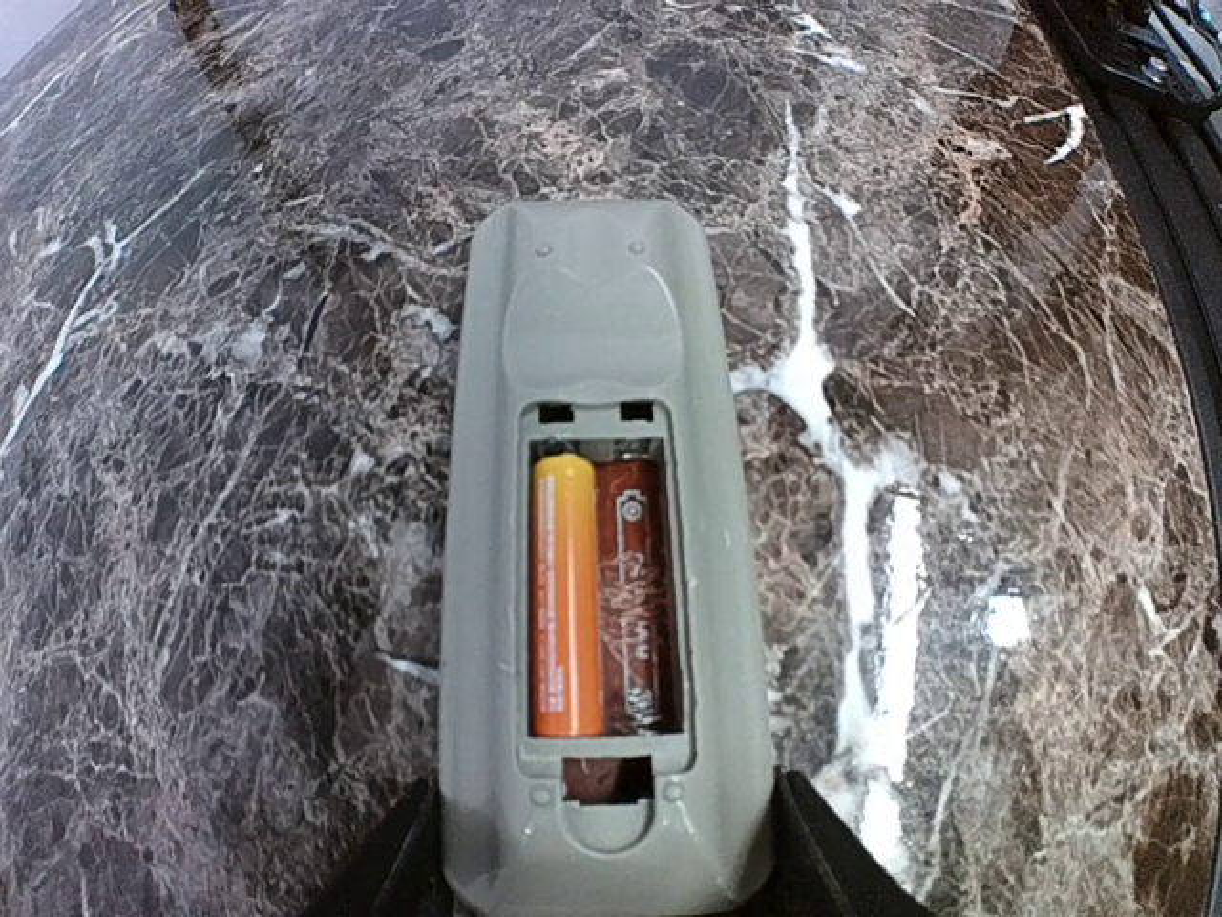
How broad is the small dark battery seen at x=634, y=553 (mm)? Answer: 10 mm
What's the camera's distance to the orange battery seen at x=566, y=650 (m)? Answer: 0.089 m
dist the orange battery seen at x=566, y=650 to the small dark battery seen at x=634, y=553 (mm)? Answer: 19 mm
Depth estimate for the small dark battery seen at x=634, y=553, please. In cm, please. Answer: 9.9 cm
